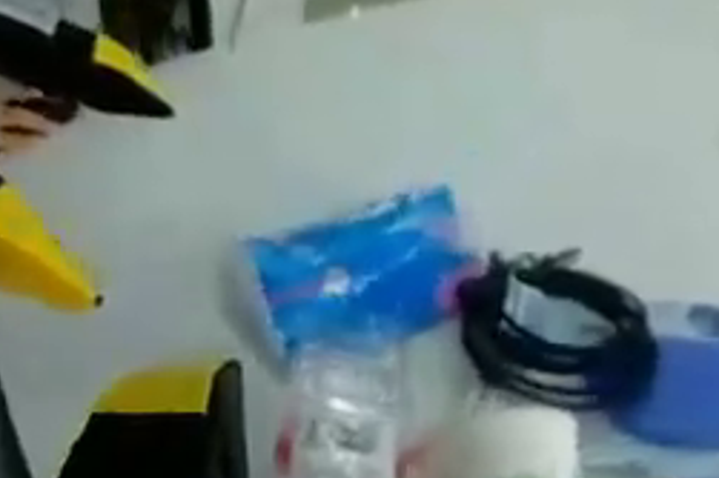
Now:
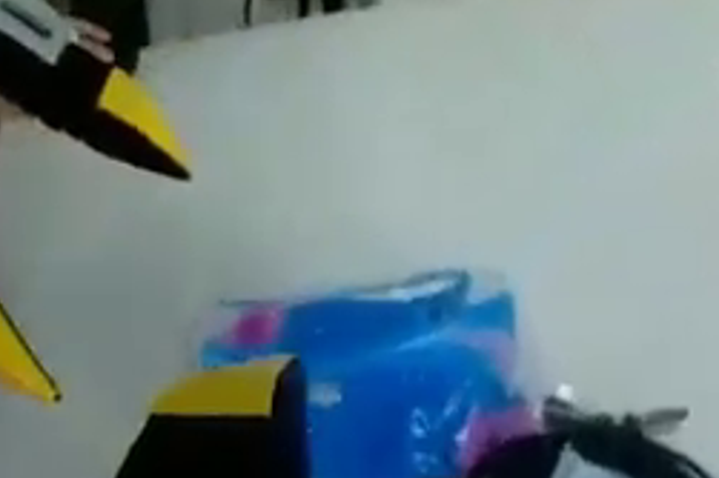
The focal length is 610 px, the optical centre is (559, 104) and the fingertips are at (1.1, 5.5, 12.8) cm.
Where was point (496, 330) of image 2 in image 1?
[444, 214]
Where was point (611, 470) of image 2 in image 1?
[543, 290]
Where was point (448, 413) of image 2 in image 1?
[426, 279]
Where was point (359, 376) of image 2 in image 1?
[364, 254]
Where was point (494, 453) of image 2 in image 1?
[466, 290]
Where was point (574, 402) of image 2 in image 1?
[505, 250]
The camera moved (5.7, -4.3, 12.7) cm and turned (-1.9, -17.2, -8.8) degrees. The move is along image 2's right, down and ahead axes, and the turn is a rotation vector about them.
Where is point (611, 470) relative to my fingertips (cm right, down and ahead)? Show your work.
In image 1: (543, 290)
Lens distortion: too large to triangulate
Depth by eye ≈ 21.0 cm
Right of the camera ≈ 2.1 cm
Down from the camera ≈ 14.6 cm
From the fingertips = (right, down, depth) − fingertips = (2.1, 14.6, 21.0) − (1.1, 5.5, 12.8) = (1.0, 9.1, 8.2) cm
Between the fingers? no
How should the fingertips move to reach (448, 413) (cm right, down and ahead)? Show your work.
In image 1: (426, 279)
Lens distortion: too large to triangulate
Depth by eye ≈ 22.1 cm
Right of the camera ≈ -4.5 cm
Down from the camera ≈ 12.5 cm
From the fingertips = (right, down, depth) − fingertips = (-4.5, 12.5, 22.1) − (1.1, 5.5, 12.8) = (-5.6, 7.0, 9.3) cm
Between the fingers? no
